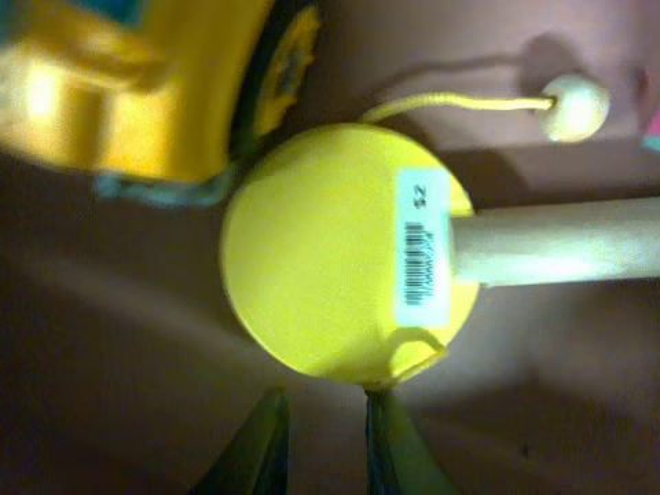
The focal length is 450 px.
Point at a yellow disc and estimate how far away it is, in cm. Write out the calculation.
Pixel: (308, 242)
Edge pixels: (282, 361), (423, 149)
Apparent size = sqrt((423 - 282)^2 + (361 - 149)^2) = 255 px
Physical size: about 5.1 cm
Distance from the camera = focal length * physical size / apparent size = 450 * 5.1 / 255 = 9.0 cm
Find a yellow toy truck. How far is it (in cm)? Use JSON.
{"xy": [134, 91], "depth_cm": 5.3}
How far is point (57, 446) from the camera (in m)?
0.124
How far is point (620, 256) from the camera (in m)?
0.082
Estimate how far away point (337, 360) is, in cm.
9.2
